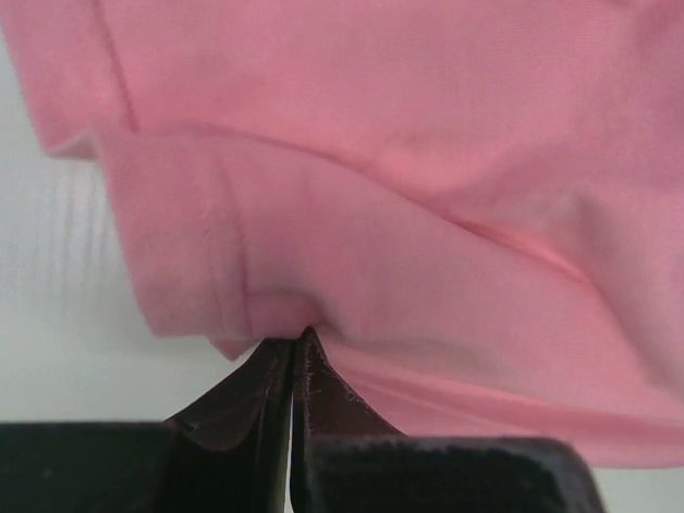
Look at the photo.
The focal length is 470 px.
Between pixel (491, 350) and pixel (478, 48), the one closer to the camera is pixel (478, 48).
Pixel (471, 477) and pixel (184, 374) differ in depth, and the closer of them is pixel (471, 477).
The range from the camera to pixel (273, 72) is 0.119 m.
